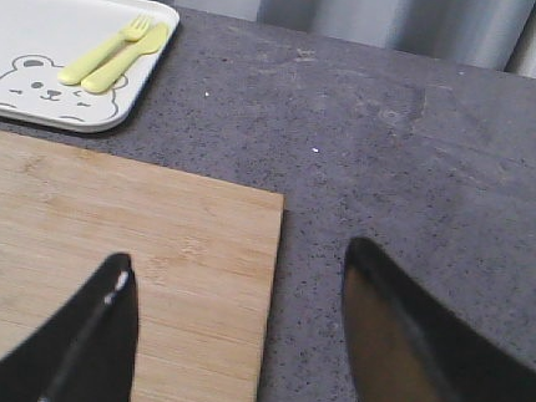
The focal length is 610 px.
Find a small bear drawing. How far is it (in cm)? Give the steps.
Pixel: (30, 88)
Edge pixels: (2, 76), (115, 104)
Apparent size = √((115 − 2)² + (104 − 76)²) = 116 px
Actual size ≈ 10.3 cm
Depth = focal length × actual size ÷ apparent size = 610 × 10.3 ÷ 116 = 54.2 cm
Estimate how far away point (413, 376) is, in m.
0.07
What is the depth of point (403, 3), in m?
0.72
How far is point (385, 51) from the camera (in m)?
0.72
